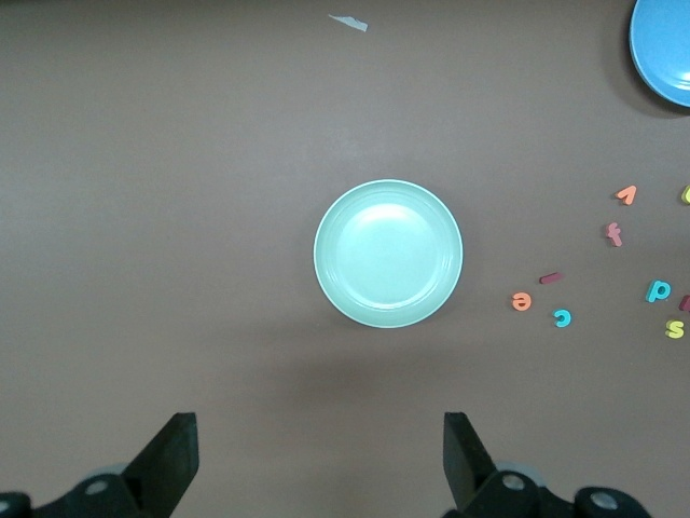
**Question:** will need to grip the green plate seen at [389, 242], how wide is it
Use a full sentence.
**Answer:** Side to side, the width of the green plate seen at [389, 242] is about 195 millimeters.

